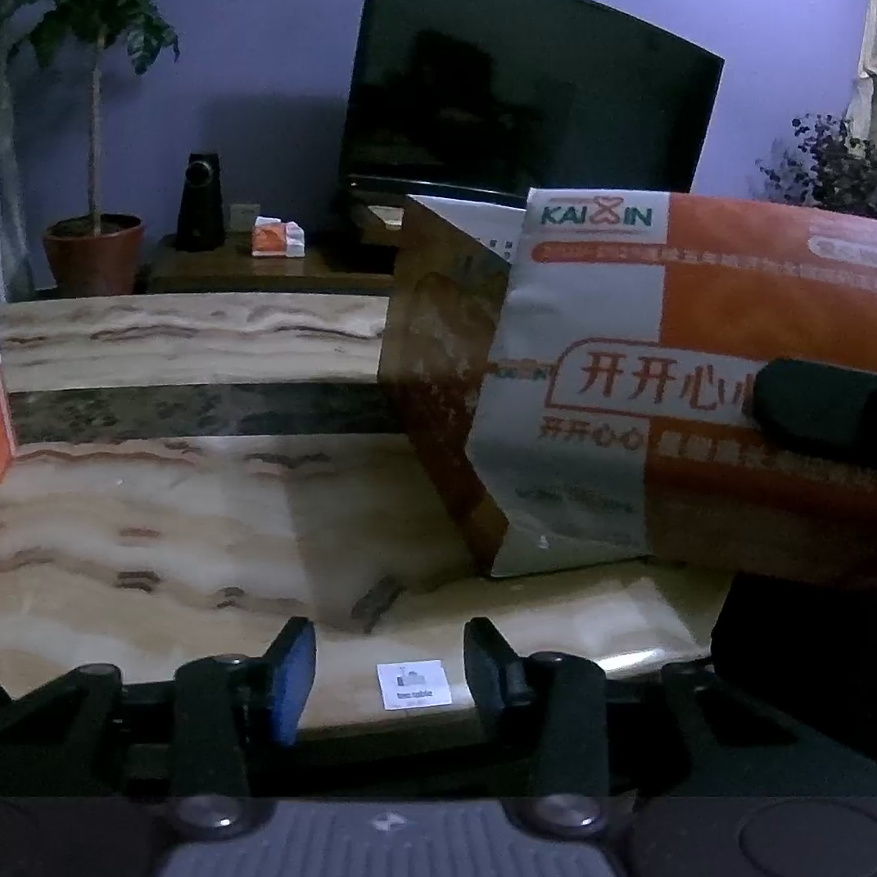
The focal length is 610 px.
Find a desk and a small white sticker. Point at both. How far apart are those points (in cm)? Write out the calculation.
Desk: at (159, 549), depth: about 41.5 cm
Small white sticker: at (414, 685), depth: about 35.9 cm
Gap across the image: about 19.7 cm
Depth gap = 41.5 - 35.9 = 5.6 cm
Straight-line distance = sqrt(gap across the image^2 + depth gap^2) = sqrt(19.7^2 + 5.6^2) = 20.5 cm
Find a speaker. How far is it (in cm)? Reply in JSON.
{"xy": [201, 205], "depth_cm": 133.2}
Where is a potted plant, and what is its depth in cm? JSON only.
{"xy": [93, 254], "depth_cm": 114.7}
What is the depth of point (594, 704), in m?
0.079
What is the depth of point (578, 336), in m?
0.134
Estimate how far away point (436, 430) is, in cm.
50.9
